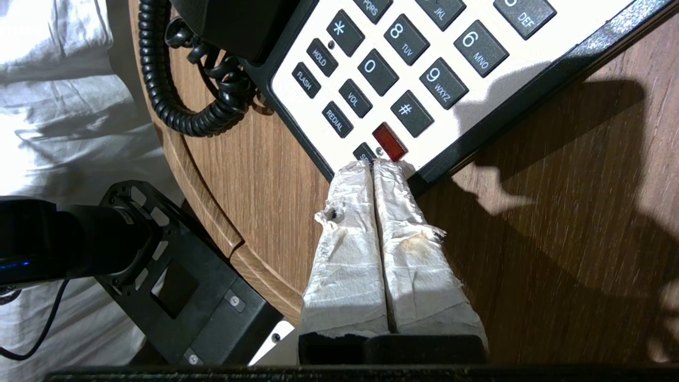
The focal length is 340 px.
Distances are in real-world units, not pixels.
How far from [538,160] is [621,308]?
7.0 cm

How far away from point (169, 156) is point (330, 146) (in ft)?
0.47

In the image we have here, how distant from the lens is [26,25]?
0.31 metres

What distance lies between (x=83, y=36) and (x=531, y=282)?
42.7cm

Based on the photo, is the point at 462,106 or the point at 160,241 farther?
the point at 160,241

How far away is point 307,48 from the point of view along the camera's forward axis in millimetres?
141

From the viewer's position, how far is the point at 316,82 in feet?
0.47

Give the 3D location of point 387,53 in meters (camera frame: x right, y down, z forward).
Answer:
(0.017, -0.050, 0.123)

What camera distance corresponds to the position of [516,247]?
0.15m

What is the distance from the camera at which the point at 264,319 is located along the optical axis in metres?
0.40

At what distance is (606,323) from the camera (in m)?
0.14

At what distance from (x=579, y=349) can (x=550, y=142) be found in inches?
3.71

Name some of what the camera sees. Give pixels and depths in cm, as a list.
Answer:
- red button (390, 142): 13.2 cm

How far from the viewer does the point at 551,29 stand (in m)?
0.10

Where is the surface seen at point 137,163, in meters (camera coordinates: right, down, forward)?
(-0.306, -0.042, 0.508)

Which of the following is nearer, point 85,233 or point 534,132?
point 534,132

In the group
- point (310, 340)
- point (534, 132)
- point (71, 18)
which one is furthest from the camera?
point (71, 18)

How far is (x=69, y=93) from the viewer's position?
14.61 inches
